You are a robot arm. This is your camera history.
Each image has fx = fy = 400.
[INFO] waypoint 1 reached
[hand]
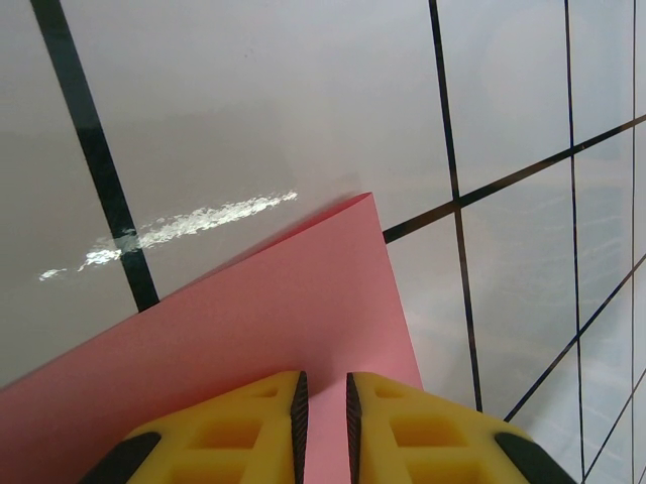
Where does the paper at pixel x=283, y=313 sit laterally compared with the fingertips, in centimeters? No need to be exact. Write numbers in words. left one centimetre
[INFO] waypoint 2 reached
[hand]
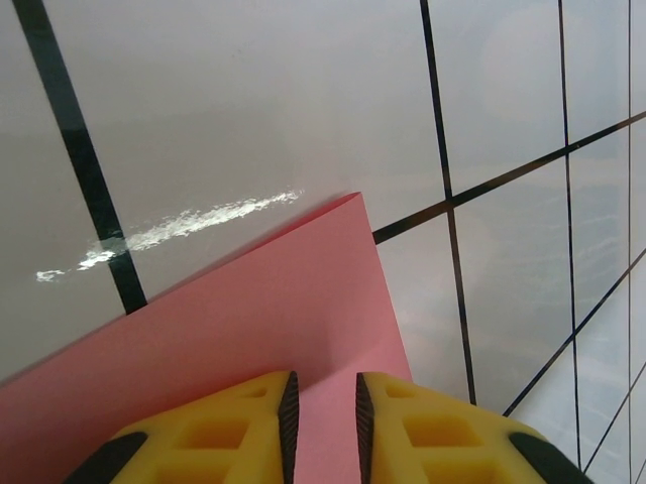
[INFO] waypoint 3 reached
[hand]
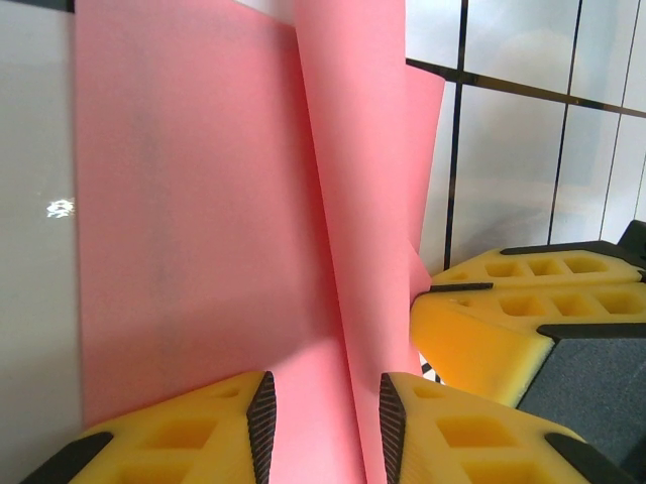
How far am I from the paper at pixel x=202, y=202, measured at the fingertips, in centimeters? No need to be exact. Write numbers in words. five centimetres
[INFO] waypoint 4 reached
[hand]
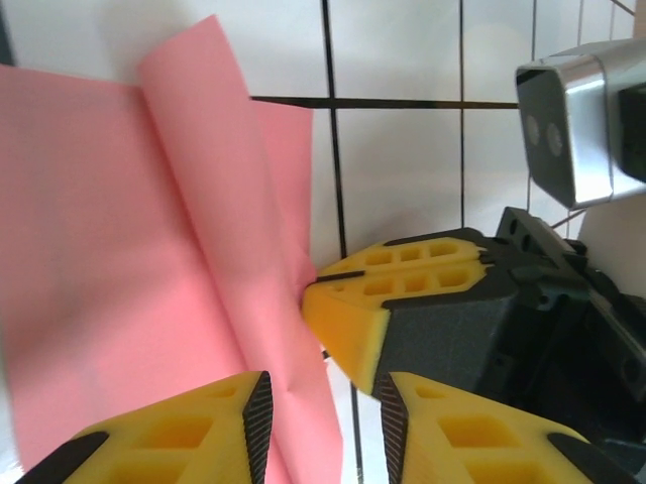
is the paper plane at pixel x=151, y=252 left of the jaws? yes
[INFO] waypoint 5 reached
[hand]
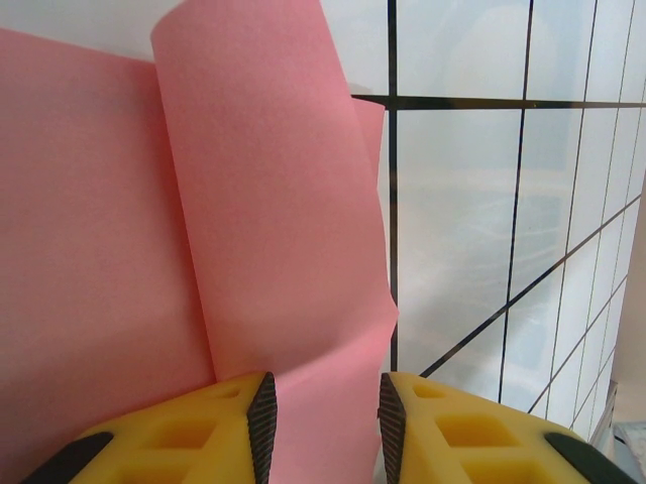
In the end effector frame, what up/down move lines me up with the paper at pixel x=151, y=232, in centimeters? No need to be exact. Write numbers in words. up four centimetres
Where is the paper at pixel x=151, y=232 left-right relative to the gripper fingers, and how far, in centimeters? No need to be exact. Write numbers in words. left three centimetres
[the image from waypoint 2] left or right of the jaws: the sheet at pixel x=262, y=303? left
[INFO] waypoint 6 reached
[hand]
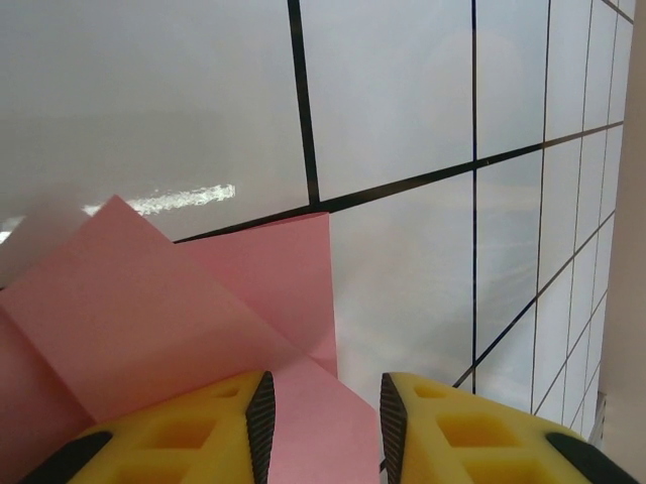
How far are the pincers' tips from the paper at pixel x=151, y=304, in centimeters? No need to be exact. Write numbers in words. four centimetres
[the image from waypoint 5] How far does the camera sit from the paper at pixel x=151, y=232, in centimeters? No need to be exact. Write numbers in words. seven centimetres
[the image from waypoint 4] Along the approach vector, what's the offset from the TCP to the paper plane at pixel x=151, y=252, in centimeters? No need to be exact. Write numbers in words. three centimetres
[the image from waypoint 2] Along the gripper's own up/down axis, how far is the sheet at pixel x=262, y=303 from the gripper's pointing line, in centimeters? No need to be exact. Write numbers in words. up two centimetres
